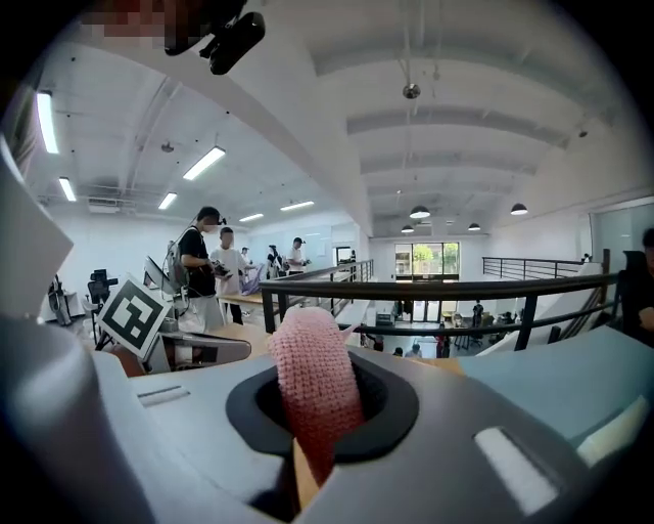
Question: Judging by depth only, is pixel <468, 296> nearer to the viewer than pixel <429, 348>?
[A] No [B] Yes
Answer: B

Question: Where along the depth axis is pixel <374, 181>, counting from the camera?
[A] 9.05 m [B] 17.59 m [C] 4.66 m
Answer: C

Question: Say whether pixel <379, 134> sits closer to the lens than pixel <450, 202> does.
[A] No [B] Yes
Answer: B

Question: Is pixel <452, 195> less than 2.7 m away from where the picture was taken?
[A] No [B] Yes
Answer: A

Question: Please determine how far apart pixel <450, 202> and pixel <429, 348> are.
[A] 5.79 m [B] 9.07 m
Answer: A

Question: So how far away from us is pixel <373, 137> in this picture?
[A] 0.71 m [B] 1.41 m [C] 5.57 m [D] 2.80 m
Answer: D

